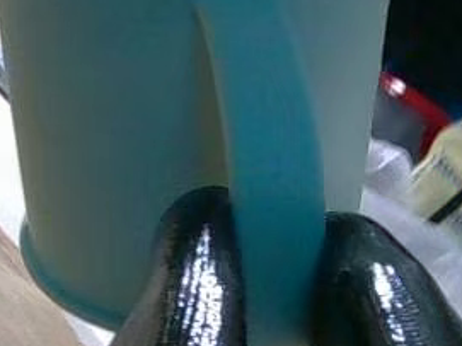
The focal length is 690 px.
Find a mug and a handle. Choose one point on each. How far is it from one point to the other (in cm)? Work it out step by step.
Mug: pixel (193, 2), depth ≈ 10.0 cm
Handle: pixel (270, 130), depth ≈ 9.0 cm
Offset in the image plane ≈ 2.2 cm
Depth offset = 10.0 − 9.0 = 1.0 cm
Distance = √(offset in the image plane² + depth offset²) = √(2.2² + 1.0²) = 2.4 cm
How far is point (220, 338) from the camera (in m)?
0.067
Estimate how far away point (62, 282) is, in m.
0.144
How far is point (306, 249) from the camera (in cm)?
8.7
